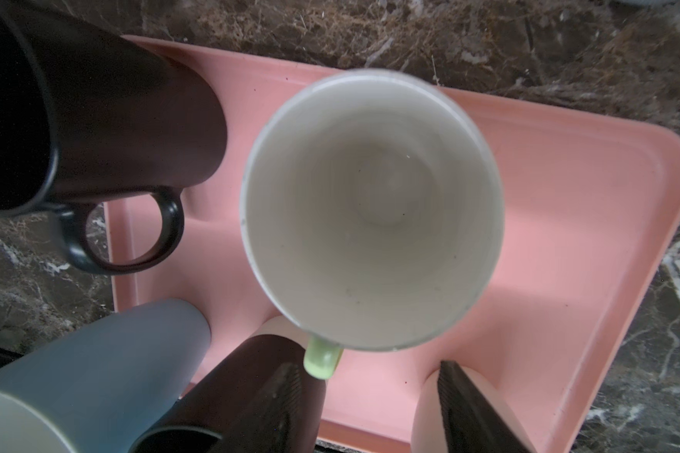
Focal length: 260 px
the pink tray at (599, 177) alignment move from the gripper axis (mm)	right 144, up 43
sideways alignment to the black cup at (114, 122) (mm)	left 107
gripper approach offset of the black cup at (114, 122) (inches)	2.2
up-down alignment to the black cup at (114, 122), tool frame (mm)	up 76
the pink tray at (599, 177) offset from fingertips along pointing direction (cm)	9.3
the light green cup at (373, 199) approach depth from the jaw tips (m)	0.102
